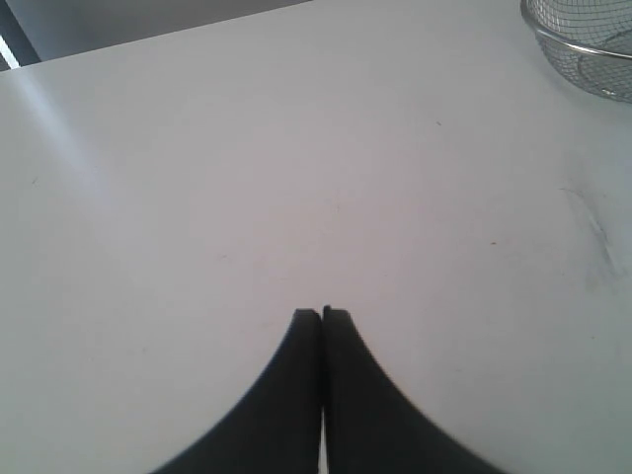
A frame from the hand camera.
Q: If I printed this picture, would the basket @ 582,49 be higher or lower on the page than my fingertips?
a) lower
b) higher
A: b)
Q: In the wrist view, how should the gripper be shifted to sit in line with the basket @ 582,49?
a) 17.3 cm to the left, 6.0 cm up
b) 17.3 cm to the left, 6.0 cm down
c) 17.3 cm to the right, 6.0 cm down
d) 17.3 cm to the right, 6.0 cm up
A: d)
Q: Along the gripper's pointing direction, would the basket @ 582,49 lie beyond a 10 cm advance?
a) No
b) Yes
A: b)
